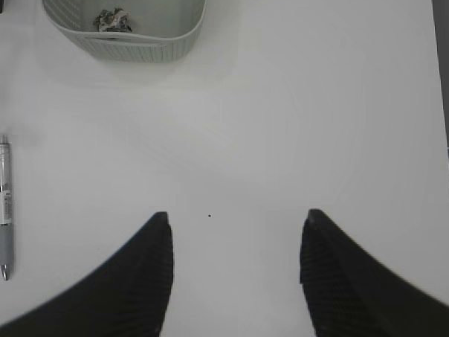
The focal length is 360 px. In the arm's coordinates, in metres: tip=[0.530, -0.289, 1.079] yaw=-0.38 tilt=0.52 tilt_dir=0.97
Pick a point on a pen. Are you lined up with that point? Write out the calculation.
Pen: at (5, 164)
Going straight down, the gripper lands at: (199, 187)
Offset right in the image ≈ -0.201 m
Offset up in the image ≈ 0.028 m
Image right, in the arm's axes = (cos(yaw), sin(yaw)) = (cos(-0.38), sin(-0.38)) = (0.929, -0.371)
Image up, in the arm's axes = (-sin(yaw), cos(yaw)) = (0.371, 0.929)
Move = offset right · image right + offset up · image up = -0.201 · (0.929, -0.371) + 0.028 · (0.371, 0.929) = (-0.176, 0.101) m
Target = tip + move = (0.530, -0.289) + (-0.176, 0.101) = (0.354, -0.188) m
Distance to move = √((-0.176)² + 0.101²) = 0.203 m
Lined up (within 0.02 m)? 0.203 ≥ 0.02, so no
